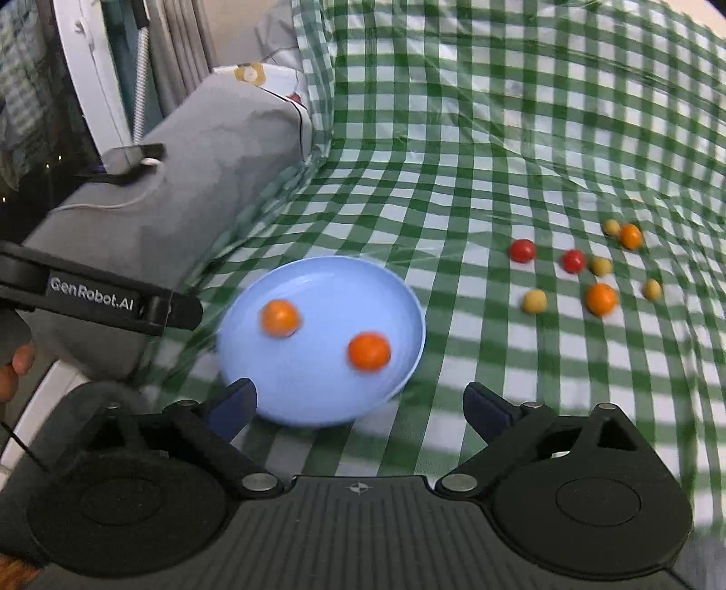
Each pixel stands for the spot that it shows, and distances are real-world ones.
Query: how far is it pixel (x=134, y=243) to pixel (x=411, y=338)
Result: A straight line from pixel (x=134, y=243) to pixel (x=411, y=338) would be 30.4cm long.
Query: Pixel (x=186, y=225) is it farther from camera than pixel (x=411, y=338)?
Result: yes
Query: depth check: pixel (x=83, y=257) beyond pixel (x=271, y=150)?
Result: no
